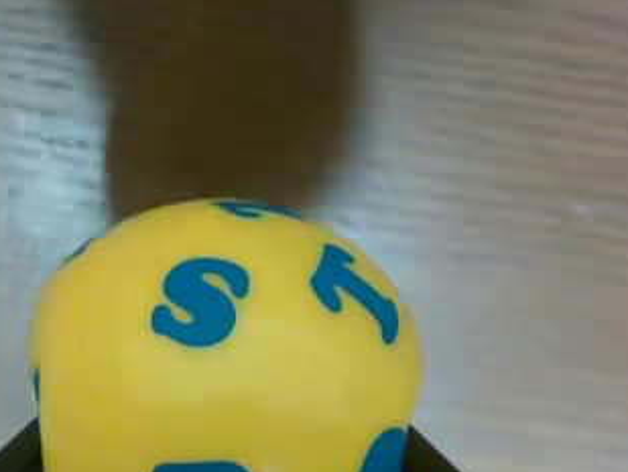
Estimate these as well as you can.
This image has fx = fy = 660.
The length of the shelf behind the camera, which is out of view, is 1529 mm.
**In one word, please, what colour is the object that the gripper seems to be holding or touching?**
Yellow

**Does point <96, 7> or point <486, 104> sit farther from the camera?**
Point <486, 104>.

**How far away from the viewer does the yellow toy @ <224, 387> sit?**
About 2.5 inches.

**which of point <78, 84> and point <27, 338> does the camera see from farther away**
Point <27, 338>.

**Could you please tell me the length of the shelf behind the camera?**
1529 mm

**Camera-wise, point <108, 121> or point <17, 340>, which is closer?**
Point <108, 121>.

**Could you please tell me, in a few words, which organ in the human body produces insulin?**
The pancreas

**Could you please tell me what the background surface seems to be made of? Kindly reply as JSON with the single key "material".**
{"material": "wood"}

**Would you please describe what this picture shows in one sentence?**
A rounded yellow object with blue letters, including an S and a T, is seen up close at the bottom of the picture, above a wood-grained surface with a dark shadow on it.

